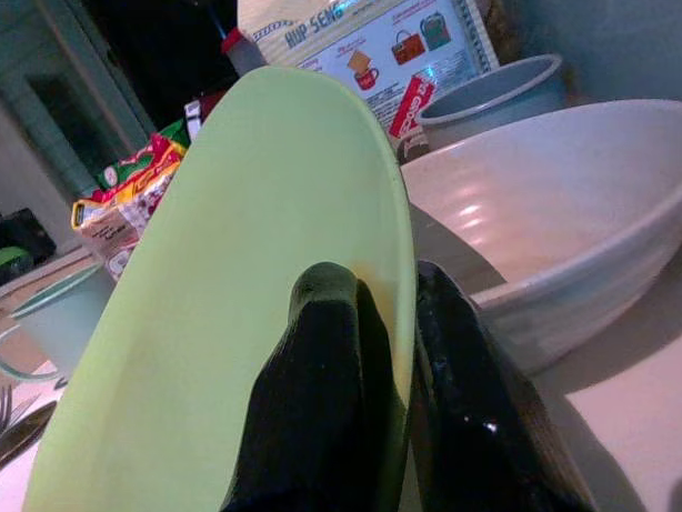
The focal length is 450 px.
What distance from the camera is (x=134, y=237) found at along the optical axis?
1.600 ft

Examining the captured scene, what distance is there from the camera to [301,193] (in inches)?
5.84

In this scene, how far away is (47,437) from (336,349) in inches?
9.92

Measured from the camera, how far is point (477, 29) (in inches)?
11.35

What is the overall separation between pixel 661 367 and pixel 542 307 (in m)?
0.053

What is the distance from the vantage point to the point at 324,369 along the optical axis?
0.201 feet

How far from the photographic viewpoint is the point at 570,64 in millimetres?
262

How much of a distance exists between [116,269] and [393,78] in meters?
0.375

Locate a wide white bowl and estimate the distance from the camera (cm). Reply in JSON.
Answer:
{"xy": [540, 210], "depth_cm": 22.4}

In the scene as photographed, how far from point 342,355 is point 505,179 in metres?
0.199

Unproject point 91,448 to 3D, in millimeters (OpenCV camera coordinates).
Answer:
(-126, 97, 225)

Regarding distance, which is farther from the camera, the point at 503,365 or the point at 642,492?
the point at 642,492

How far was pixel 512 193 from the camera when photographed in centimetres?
23.2

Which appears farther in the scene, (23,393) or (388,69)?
(23,393)

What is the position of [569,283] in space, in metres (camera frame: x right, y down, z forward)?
(0.059, 0.007, 0.114)

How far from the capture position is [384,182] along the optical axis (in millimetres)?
98

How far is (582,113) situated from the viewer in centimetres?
19.1
